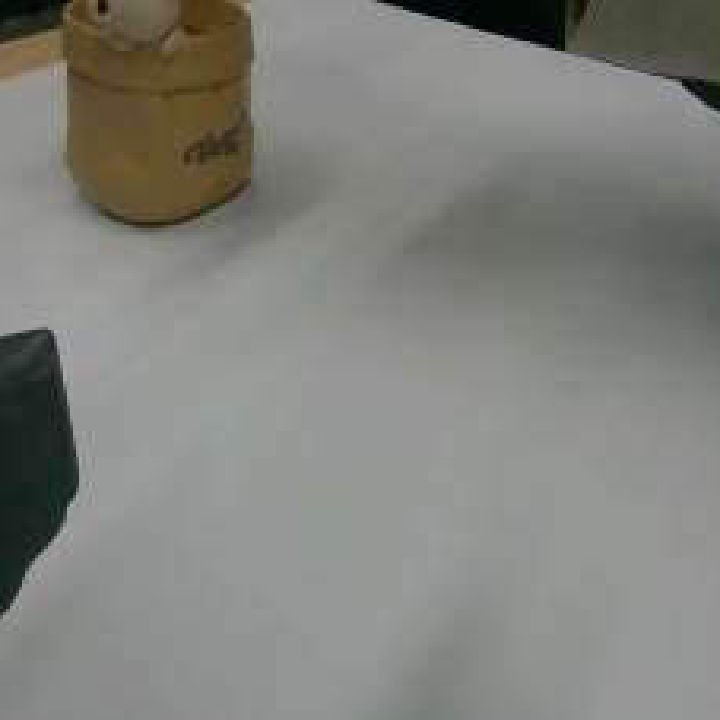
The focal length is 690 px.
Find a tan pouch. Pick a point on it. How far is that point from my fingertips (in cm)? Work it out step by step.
Where the fingertips would meet: pixel (395, 351), depth ≈ 10.8 cm
Tan pouch: pixel (157, 131), depth ≈ 27.7 cm
Forward = object depth − fingertip depth = 27.7 − 10.8 = 16.9 cm
Right of the fingertips ≈ -8.9 cm
Down from the fingertips ≈ -9.6 cm
Straight-line distance = √(forward² + right² + down²) = √(16.9² + (-8.9)² + (-9.6)²) = 21.4 cm
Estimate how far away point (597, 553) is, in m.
0.206
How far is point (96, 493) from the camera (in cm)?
20.5
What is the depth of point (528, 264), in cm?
31.9
